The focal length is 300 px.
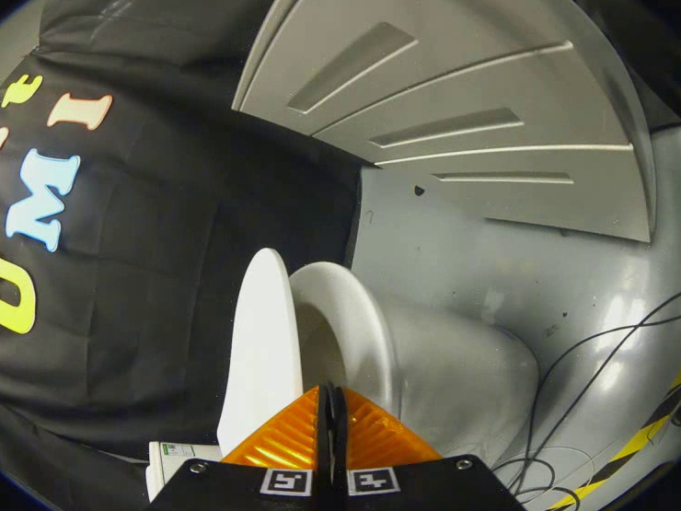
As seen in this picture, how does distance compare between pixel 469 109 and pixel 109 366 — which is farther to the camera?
pixel 109 366

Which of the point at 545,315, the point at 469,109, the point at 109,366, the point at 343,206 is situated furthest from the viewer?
the point at 343,206

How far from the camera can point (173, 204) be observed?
90.4cm

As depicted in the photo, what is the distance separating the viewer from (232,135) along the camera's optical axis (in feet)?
3.29

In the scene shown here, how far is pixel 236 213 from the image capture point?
1019mm

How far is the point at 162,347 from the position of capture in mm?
867

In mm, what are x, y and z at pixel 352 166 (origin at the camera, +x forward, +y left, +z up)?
(1280, -53, 453)

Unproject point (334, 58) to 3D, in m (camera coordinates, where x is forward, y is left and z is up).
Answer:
(0.195, 0.003, 0.183)

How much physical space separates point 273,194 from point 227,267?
353 millimetres

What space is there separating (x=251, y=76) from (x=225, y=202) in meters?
0.81

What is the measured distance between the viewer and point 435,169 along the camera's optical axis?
1.391 feet

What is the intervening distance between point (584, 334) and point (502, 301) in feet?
0.79

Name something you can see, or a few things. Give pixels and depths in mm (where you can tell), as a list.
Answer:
- black cloth wall (135,287): 835 mm
- white toilet (458,371)
- grey floor (513,251): 660 mm

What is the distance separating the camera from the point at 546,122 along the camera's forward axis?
0.18 metres

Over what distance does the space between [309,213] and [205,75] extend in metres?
0.76

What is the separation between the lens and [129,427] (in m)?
0.75

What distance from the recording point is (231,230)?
1010 mm

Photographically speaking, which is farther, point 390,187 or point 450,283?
point 390,187
